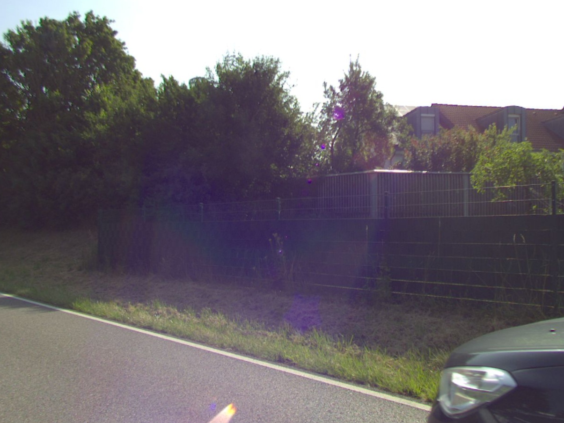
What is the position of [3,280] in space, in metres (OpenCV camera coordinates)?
(-8.34, 2.01, 14.09)

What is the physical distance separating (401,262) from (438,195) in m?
10.5

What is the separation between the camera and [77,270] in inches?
569

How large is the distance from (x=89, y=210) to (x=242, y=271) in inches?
533

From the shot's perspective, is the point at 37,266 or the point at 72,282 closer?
the point at 72,282

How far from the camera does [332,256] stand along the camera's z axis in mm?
8456

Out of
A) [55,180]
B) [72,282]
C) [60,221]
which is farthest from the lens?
[60,221]

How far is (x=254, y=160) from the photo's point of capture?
17.8m

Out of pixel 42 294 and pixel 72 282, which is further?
pixel 72 282

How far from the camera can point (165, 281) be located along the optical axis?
11.3 meters

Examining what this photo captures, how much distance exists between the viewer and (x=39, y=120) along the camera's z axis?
26.2 metres

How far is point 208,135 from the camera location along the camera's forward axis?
18.0m

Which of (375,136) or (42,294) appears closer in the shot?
(42,294)

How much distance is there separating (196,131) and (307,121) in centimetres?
527

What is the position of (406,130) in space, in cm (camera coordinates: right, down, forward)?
(574, -363, 2136)

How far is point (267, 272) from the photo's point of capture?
31.2 ft

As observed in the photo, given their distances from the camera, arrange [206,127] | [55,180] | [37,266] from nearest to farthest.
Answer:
[37,266] < [206,127] < [55,180]

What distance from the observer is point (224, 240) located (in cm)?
1060

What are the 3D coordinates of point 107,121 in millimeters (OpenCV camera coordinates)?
(-7632, -3821, 20580)

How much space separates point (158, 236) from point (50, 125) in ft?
50.0

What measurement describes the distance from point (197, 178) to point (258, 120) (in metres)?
3.29

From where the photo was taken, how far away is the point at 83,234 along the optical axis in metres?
20.6

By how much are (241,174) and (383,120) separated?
803cm
